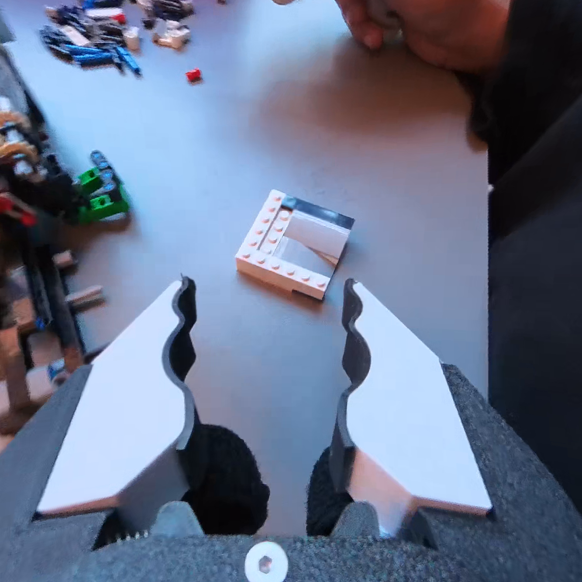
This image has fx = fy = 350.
Roughly how far is the spot at (x=536, y=258) from the spot at (x=220, y=334) in the actual scene? A rough figure will do.
=> 16 centimetres.
For this photo, is the spot at (x=32, y=276) or the spot at (x=400, y=176) closer to the camera?
=> The spot at (x=32, y=276).
Of the two, the spot at (x=536, y=258) and the spot at (x=275, y=497), which one is farther back?
=> The spot at (x=536, y=258).
Which is the more distant of the spot at (x=220, y=334) and the spot at (x=291, y=166)?
=> The spot at (x=291, y=166).
